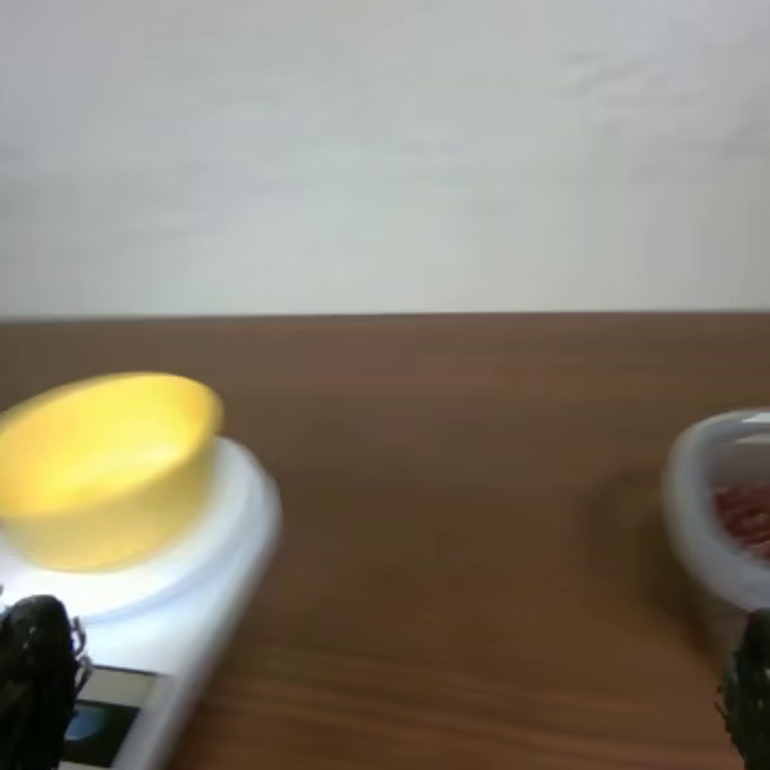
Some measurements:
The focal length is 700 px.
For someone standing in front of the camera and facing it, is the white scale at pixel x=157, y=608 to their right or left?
right
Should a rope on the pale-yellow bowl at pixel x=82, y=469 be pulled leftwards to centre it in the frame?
no
